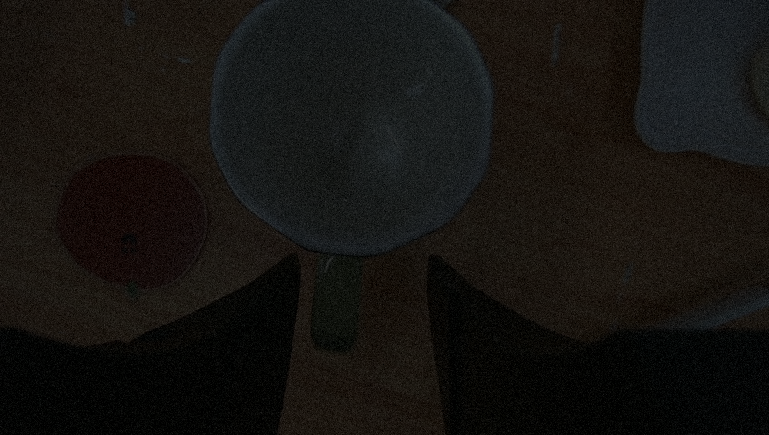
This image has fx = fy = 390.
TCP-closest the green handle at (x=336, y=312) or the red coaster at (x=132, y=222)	the green handle
